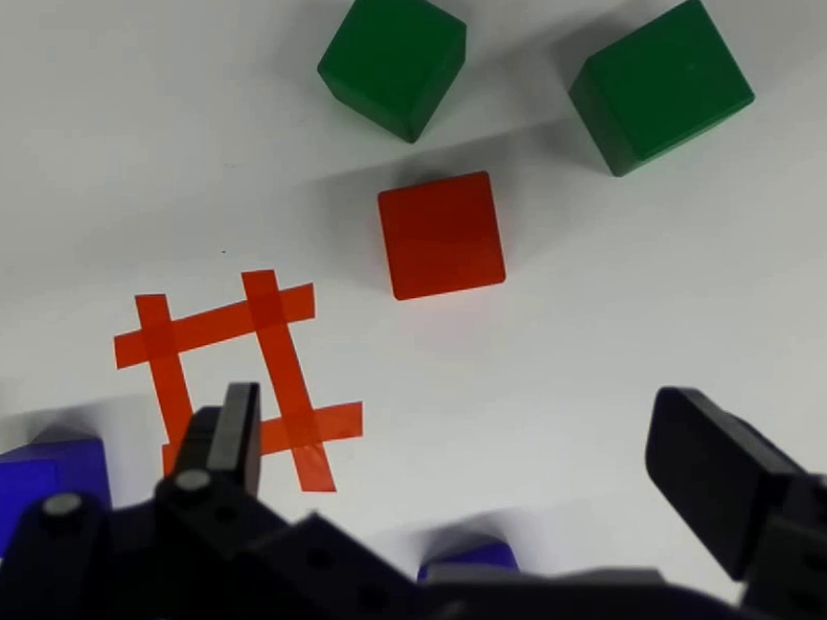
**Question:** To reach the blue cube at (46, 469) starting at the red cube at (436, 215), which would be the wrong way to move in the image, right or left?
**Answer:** Right.

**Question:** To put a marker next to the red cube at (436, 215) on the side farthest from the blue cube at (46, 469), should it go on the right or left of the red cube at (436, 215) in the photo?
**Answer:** Right.

